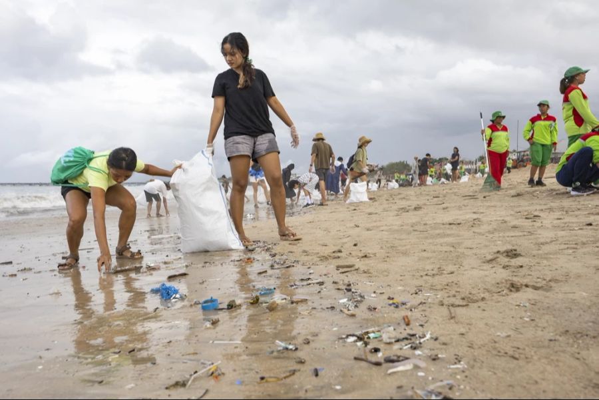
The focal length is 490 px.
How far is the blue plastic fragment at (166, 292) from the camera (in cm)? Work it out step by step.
Edges: (151, 292), (179, 289)
Actual span ≈ 15.7 cm
Span in the image = sqrt((179 - 151)^2 + (292 - 289)^2) = 28 px
Depth = focal length * actual span / span in the image = 490 * 15.7 / 28 = 274.8 cm
